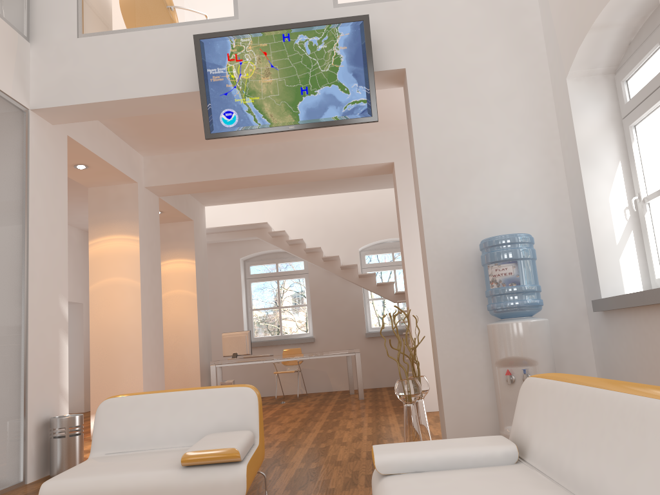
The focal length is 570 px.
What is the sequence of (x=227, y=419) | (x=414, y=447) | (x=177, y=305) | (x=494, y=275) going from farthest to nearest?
(x=177, y=305) > (x=494, y=275) > (x=227, y=419) > (x=414, y=447)

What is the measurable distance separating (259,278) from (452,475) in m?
9.46

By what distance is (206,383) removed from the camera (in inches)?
358

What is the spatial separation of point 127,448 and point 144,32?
11.3ft

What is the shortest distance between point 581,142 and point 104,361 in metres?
5.54

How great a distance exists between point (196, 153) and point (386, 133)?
241 centimetres

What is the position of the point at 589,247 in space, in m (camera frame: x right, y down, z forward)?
(1.84, 0.00, 4.05)

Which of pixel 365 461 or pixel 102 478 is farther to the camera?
pixel 365 461

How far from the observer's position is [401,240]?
6929 mm

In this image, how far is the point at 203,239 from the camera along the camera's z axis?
9671 mm

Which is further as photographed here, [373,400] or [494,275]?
[373,400]

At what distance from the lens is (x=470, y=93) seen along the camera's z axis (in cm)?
455

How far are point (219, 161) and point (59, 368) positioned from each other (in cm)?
326

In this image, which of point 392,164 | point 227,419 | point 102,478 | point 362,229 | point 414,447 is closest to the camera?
point 414,447

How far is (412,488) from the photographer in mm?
1858

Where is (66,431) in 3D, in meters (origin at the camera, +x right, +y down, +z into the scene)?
(-2.08, 1.45, 4.50)

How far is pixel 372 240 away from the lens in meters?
10.9

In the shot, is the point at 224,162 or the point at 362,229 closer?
the point at 224,162

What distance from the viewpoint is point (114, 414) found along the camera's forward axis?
3.17 meters

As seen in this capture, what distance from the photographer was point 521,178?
173 inches

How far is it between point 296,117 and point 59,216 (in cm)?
236

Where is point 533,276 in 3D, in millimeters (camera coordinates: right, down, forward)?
(1385, 200, 3893)

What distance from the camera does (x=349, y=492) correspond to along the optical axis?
328cm
